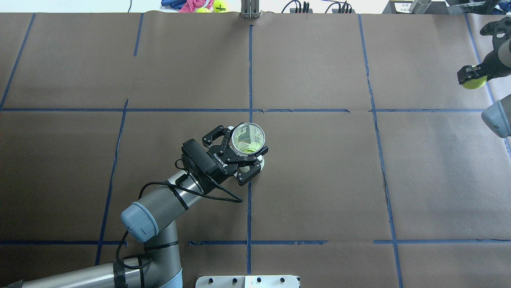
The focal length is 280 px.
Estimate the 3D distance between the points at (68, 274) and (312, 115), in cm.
73.4
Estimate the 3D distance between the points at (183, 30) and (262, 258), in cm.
81.7
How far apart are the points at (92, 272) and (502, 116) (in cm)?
91.2
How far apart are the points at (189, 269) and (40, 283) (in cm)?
31.9
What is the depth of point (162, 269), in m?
0.60
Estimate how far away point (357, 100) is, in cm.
91.8
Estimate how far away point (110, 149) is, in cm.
85.1
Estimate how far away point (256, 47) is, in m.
0.98
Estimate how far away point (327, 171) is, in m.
0.83
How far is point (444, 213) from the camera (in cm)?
79.0
